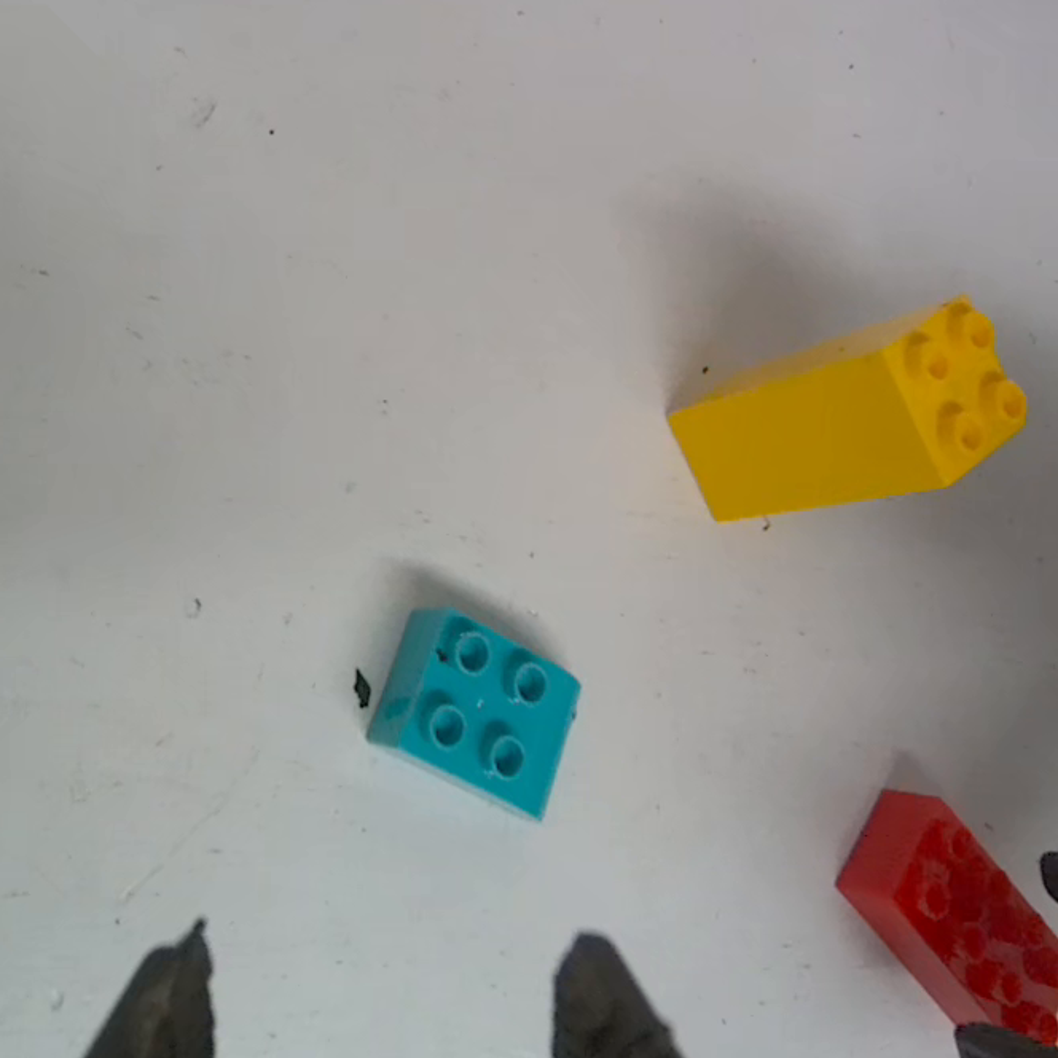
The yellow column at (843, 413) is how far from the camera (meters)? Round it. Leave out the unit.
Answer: 0.25
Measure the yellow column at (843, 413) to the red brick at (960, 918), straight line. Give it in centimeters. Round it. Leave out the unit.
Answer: 14
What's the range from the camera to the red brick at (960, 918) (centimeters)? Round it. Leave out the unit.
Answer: 29
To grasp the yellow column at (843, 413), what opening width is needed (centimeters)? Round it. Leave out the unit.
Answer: 4
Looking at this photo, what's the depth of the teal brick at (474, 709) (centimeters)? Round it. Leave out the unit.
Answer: 24
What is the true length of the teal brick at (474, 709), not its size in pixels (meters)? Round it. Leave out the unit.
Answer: 0.05
